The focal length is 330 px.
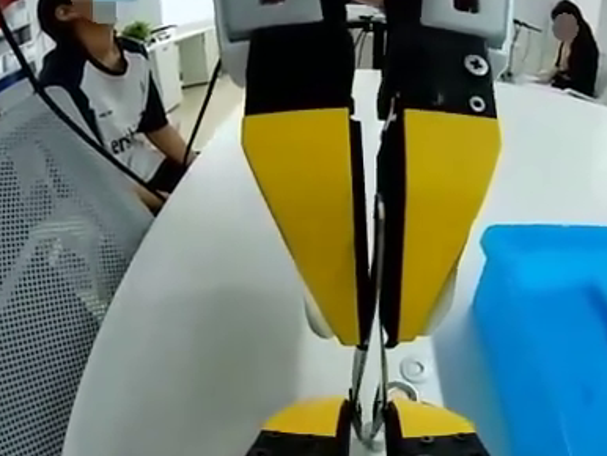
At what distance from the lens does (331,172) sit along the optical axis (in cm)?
6.0

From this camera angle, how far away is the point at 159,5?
11.651ft

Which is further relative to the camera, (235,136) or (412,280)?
(235,136)

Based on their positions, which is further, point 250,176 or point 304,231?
point 250,176

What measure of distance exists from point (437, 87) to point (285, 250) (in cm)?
17.9

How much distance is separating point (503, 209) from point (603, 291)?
4.41 inches

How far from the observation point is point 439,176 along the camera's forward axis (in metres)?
0.06

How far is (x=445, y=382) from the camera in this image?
0.460 feet

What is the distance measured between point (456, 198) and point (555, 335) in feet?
0.51

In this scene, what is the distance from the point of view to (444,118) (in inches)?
2.29

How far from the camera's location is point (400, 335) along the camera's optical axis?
6.4 centimetres

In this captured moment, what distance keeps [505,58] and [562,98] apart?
766mm

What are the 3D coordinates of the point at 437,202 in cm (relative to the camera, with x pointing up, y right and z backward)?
(0.5, 2.5, -5.9)

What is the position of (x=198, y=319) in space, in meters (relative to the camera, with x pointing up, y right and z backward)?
(-0.053, -0.065, -0.188)

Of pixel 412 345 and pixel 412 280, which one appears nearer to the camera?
pixel 412 280

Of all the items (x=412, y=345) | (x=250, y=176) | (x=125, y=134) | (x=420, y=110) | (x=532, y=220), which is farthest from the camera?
(x=125, y=134)

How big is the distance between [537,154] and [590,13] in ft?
13.35

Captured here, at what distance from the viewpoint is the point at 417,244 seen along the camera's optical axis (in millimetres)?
60

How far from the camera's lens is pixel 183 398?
0.488ft

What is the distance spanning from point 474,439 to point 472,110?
0.08m

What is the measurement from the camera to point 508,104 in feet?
1.54

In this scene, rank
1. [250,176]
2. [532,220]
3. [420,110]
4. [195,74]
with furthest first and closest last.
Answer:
[195,74]
[250,176]
[532,220]
[420,110]

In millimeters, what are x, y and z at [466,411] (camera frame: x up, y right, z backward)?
(-87, 74, -126)
